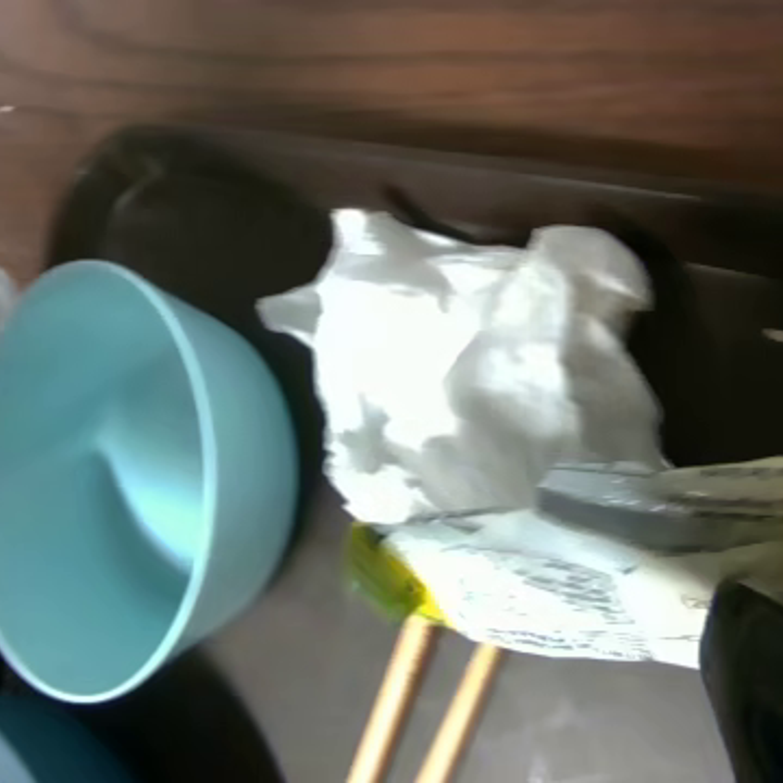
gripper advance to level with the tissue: 5.5 cm
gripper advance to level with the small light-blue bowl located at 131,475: 14.2 cm
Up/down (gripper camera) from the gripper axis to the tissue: up
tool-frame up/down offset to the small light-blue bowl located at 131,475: 6.0 cm down
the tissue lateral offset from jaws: 2.6 cm to the right
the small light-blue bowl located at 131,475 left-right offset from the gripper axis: 7.7 cm to the left
